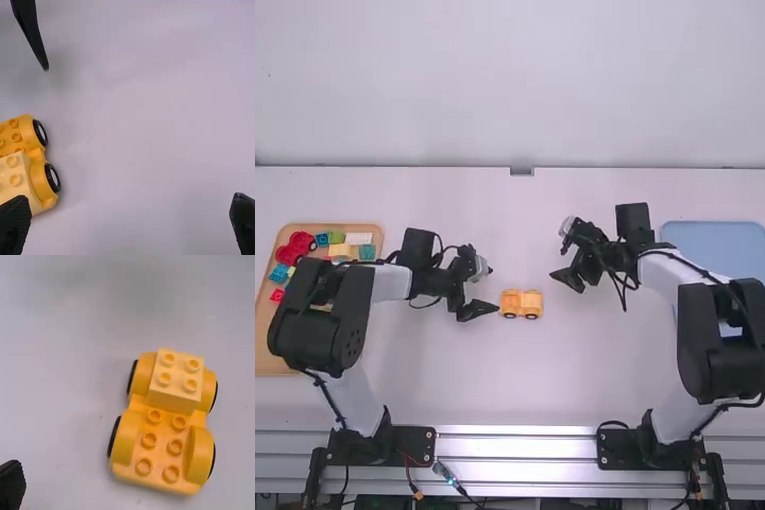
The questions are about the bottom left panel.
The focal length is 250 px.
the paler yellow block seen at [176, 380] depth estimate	15.1 centimeters
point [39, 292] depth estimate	24.7 centimeters
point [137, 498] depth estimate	14.6 centimeters
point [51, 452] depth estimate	15.7 centimeters
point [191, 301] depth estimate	26.4 centimeters
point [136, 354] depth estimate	21.2 centimeters
